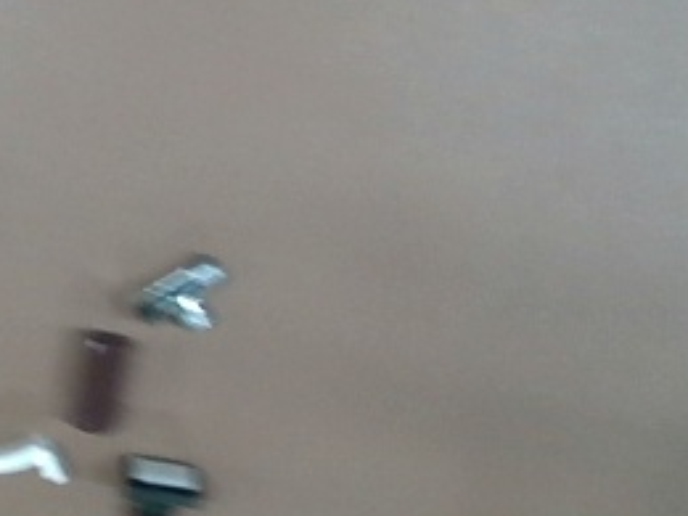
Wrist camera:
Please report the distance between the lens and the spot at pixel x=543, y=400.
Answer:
Roughly 29.3 inches from the viewpoint.
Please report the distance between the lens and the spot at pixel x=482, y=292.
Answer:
Roughly 28.1 inches from the viewpoint.
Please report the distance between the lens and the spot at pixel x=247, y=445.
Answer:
Roughly 27.4 inches from the viewpoint.
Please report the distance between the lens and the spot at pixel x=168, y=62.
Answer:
Roughly 24.7 inches from the viewpoint.
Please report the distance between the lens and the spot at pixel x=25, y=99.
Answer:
Roughly 24.0 inches from the viewpoint.
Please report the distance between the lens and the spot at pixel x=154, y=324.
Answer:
Roughly 26.0 inches from the viewpoint.
